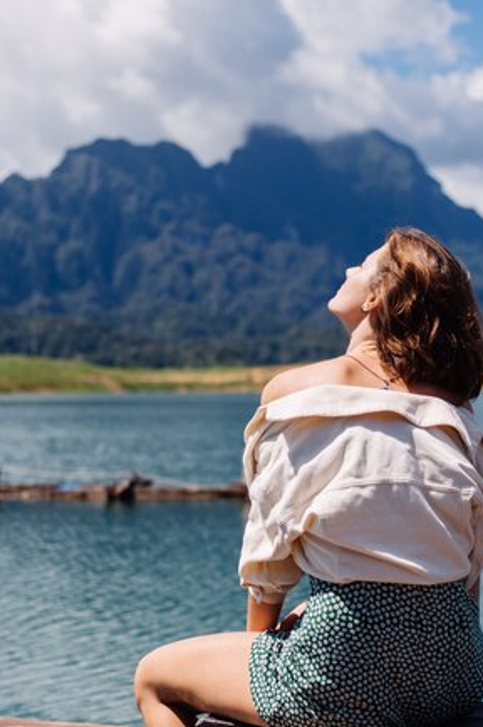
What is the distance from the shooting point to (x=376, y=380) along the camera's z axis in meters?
3.97

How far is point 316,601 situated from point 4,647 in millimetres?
13146

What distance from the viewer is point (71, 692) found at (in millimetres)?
13459

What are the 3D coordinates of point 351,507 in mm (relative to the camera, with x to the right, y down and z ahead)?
(340, 447, 3690)

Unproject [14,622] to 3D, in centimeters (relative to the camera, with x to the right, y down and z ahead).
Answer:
(-343, 390, 1802)

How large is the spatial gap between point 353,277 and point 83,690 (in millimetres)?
10487

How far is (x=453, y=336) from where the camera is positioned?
395 cm

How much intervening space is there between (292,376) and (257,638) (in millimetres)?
879

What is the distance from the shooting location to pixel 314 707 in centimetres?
374

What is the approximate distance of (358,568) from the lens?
3706 mm

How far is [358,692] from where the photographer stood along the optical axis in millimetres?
3700

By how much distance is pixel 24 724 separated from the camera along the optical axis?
159 inches

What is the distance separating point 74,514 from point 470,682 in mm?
31896

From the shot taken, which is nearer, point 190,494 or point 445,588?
point 445,588

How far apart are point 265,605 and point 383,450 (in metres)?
0.74

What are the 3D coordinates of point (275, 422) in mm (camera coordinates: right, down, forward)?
(111, 189, 3850)

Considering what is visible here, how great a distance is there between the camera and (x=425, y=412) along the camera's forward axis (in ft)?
12.6

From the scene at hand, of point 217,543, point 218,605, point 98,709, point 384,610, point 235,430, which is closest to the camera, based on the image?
point 384,610

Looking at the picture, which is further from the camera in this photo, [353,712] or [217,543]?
[217,543]

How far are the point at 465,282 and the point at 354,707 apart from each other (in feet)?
4.62

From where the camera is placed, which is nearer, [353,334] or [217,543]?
[353,334]

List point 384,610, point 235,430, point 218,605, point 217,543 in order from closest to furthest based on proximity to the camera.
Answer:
1. point 384,610
2. point 218,605
3. point 217,543
4. point 235,430

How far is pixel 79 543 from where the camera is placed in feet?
93.2
